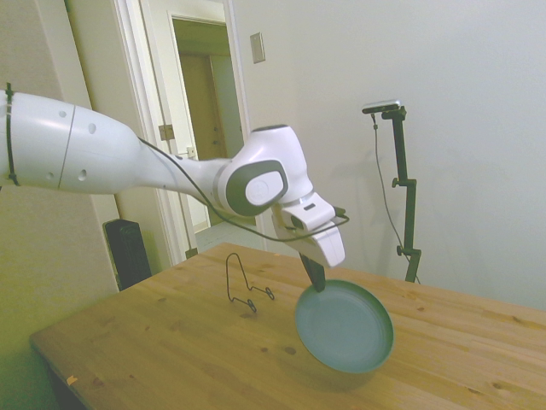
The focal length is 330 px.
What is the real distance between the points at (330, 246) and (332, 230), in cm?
2.8
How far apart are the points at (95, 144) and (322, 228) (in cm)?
35.8
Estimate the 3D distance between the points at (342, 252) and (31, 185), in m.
0.46
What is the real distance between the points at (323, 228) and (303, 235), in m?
0.06
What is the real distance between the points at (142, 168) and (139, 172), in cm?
1.3
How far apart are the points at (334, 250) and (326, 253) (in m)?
0.02
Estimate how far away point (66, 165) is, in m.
0.39
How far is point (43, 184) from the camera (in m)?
0.39
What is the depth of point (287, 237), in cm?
69.1
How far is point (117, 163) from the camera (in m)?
0.41
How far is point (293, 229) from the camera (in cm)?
62.2
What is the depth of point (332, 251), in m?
0.57
